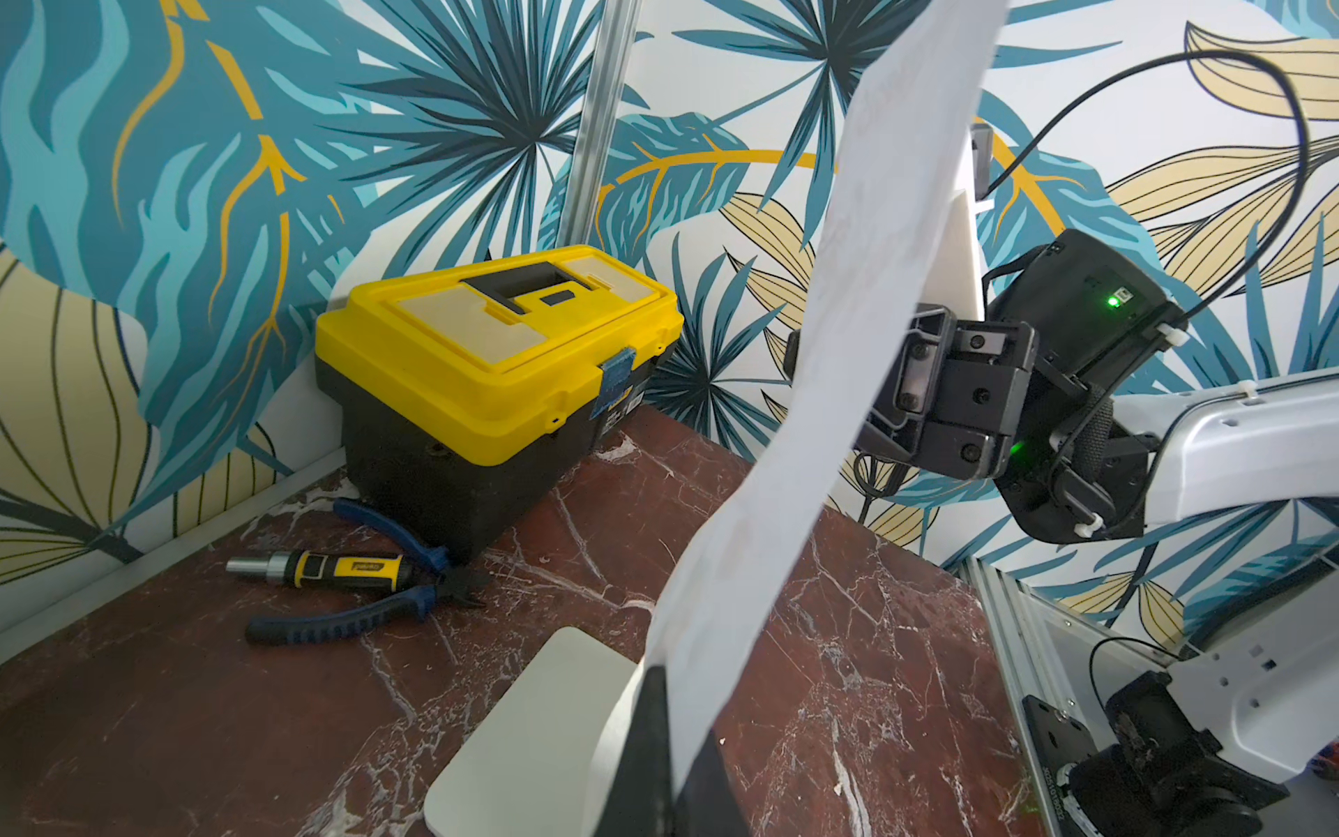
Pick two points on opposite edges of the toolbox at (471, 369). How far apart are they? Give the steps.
Actual size ≈ 35.2 cm
Edges: (351, 481), (598, 251)
Size in pixels = √((598 - 351)² + (481 - 251)²) = 338 px
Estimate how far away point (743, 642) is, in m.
0.076
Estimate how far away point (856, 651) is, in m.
0.493
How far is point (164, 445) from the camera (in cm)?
33.1
